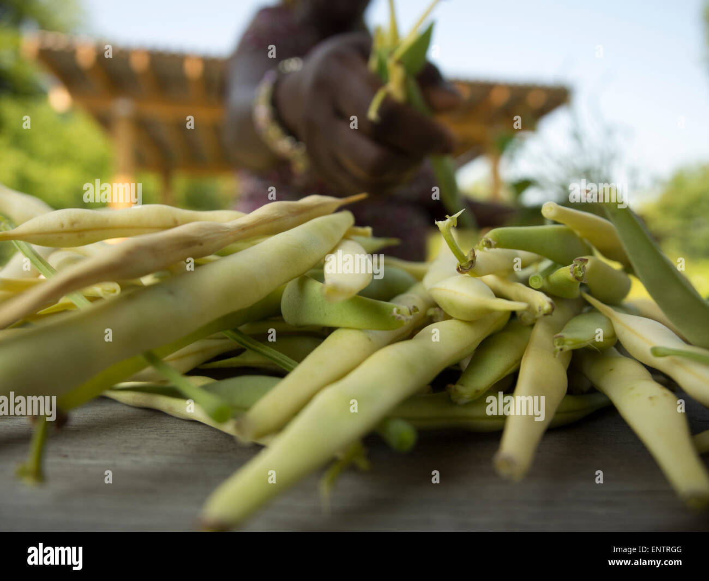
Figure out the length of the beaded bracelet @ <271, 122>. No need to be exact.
The longest visible dimension of the beaded bracelet @ <271, 122> is 7 centimeters.
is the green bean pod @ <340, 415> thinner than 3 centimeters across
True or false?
true
